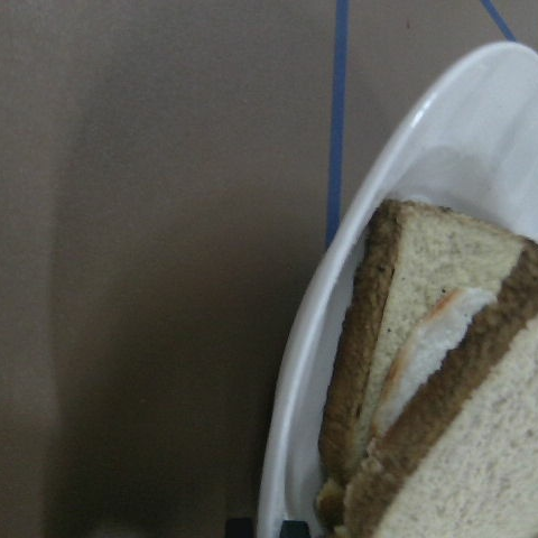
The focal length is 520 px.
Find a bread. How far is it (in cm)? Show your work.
Pixel: (416, 260)
Edges: (320, 432), (459, 214)
Apparent size = √((459 − 320)² + (432 − 214)²) = 259 px
Physical size ≈ 8.3 cm
Depth = focal length × physical size / apparent size = 520 × 8.3 / 259 = 16.7 cm
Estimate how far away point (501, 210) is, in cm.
23.1
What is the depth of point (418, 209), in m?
0.164
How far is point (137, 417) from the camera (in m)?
0.149
